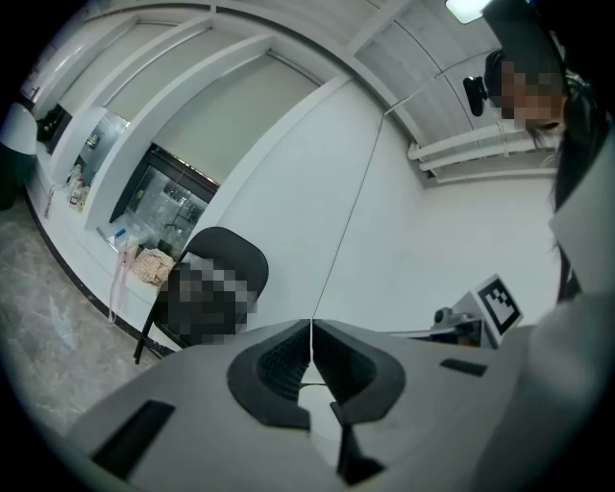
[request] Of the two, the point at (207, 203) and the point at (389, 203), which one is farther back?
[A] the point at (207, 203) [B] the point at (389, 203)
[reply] [B] the point at (389, 203)
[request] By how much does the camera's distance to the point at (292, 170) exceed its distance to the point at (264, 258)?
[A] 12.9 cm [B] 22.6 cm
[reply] [A] 12.9 cm
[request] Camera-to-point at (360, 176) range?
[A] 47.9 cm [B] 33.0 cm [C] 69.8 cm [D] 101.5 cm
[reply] [D] 101.5 cm
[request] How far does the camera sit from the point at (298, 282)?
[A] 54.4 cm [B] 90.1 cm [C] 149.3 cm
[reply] [B] 90.1 cm
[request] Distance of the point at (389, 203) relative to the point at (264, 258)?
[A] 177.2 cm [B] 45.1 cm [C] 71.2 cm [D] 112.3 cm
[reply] [D] 112.3 cm
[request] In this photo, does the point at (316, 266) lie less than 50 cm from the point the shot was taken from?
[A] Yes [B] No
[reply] [B] No
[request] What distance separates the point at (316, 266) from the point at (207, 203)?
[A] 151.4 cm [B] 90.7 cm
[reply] [B] 90.7 cm
